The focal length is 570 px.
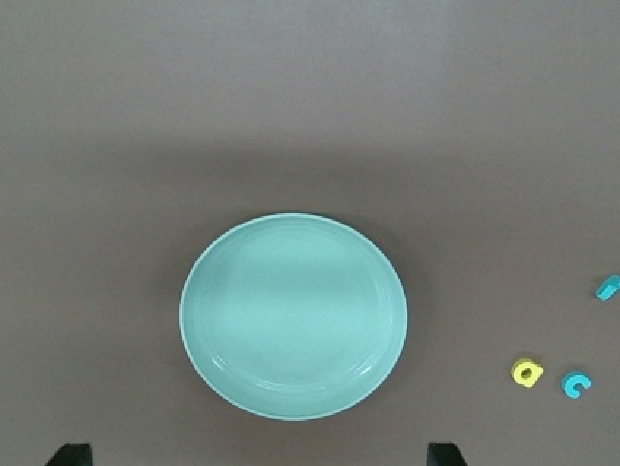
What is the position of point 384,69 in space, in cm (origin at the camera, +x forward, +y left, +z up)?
(45.8, -6.0, 13.1)

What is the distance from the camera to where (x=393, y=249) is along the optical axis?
0.501m

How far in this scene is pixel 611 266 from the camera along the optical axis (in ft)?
1.666

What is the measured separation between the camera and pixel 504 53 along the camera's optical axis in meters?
0.455

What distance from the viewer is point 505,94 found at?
0.464 meters

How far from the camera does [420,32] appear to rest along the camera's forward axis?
17.72 inches

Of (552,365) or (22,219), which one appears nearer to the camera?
(22,219)

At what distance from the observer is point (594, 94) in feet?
1.526

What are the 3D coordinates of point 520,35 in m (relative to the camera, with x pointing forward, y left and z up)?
(0.452, -0.166, 0.156)

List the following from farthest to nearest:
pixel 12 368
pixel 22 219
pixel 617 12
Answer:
pixel 12 368, pixel 22 219, pixel 617 12

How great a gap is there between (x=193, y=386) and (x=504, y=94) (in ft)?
1.254

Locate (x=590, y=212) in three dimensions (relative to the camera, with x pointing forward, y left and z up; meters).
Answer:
(0.493, -0.243, 0.018)

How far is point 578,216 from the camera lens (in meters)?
0.495

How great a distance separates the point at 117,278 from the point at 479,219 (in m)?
0.325

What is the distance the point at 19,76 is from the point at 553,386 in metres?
0.551

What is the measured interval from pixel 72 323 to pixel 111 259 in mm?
77

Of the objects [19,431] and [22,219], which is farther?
[19,431]

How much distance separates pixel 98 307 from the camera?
51.4 centimetres

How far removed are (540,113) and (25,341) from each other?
19.77 inches

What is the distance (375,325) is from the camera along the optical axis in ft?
1.684

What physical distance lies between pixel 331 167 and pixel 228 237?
0.106m

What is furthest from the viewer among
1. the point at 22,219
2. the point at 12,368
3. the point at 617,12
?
the point at 12,368

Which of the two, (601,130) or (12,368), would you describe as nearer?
(601,130)
